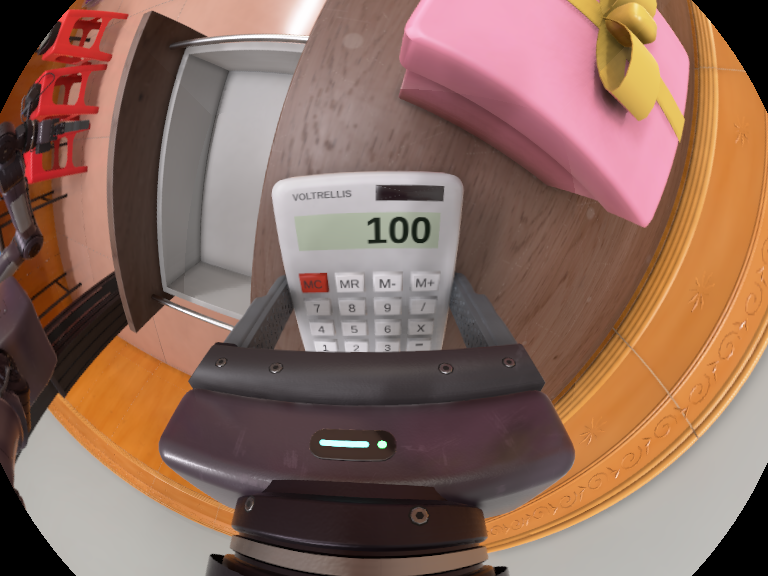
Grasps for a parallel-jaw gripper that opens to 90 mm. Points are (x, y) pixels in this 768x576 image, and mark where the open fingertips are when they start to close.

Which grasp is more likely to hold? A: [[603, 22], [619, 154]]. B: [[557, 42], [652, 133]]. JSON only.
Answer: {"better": "B", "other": "blocked"}

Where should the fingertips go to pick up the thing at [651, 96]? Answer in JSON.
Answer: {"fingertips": [[555, 16], [655, 134]]}

